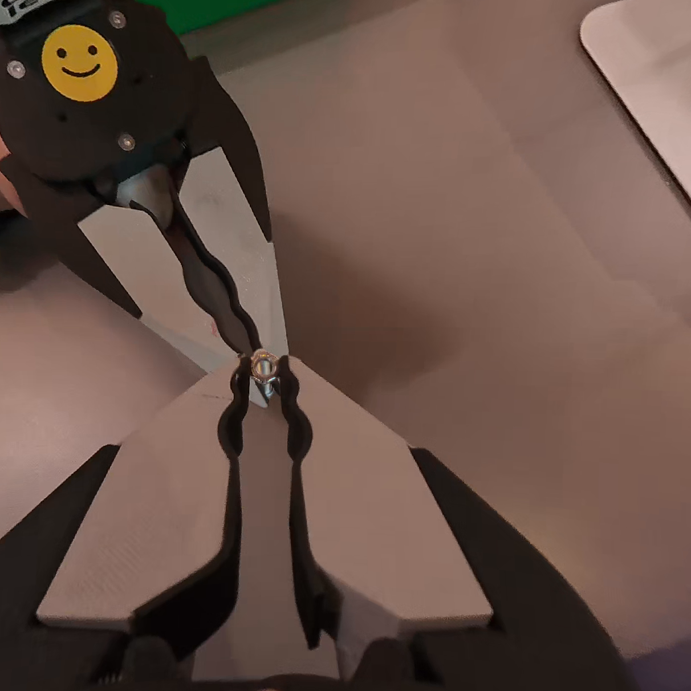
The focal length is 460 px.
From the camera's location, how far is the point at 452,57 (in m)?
0.37

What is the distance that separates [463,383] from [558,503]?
75mm

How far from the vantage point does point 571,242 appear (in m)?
0.31

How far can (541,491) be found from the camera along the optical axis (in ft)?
0.81

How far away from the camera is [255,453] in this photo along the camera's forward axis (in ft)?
0.77

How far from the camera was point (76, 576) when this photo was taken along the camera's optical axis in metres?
0.06

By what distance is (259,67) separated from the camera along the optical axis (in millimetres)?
347

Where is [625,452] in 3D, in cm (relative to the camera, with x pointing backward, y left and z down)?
(-26.1, -13.9, 5.9)

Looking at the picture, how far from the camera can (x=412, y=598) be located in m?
0.07

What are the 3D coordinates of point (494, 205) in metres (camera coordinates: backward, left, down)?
(-0.318, -0.086, -0.081)

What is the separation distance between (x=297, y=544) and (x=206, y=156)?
0.16 m

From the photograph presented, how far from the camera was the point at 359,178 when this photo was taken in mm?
317

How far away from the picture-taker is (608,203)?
12.84 inches

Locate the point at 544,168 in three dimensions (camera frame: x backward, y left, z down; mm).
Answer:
(-333, -118, -106)
